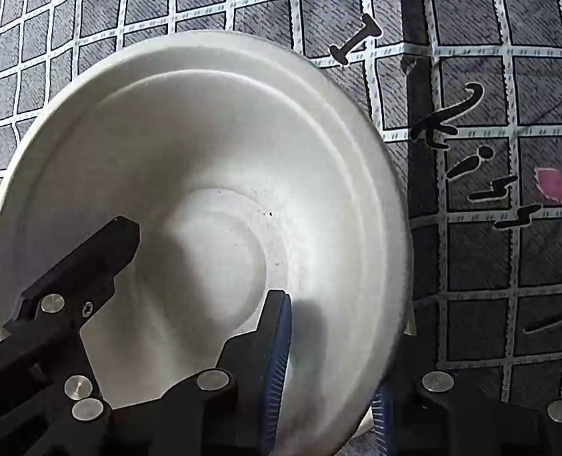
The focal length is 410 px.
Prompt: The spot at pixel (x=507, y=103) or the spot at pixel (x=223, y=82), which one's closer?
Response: spot at pixel (x=223, y=82)

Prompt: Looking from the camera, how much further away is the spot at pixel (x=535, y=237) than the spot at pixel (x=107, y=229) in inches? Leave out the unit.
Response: 2.3

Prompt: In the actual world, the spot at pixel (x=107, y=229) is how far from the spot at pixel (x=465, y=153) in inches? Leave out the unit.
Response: 7.1

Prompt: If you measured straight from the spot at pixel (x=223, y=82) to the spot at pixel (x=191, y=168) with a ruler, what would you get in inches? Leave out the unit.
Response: 1.6

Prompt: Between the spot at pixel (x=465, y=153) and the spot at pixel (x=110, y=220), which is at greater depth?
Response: spot at pixel (x=465, y=153)

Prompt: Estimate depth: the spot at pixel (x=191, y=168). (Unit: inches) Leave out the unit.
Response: 5.9

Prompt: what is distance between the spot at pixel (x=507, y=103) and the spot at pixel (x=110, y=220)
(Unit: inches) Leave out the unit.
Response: 8.0

